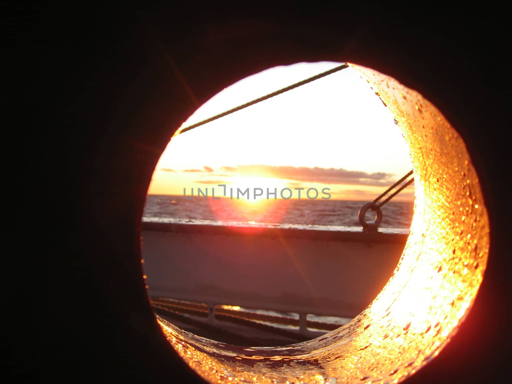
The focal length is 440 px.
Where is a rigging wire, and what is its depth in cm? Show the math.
Pixel: (262, 98)
Edge pixels: (174, 133), (347, 64)
Size in the image = sqrt((347 - 174)**2 + (133 - 64)**2) = 186 px
True size ~ 85.0 cm
Depth = focal length * true size / size in the image = 440 * 85.0 / 186 = 201.1 cm
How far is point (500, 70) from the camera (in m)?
1.16
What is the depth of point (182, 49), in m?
1.11
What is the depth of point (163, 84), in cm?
112.8
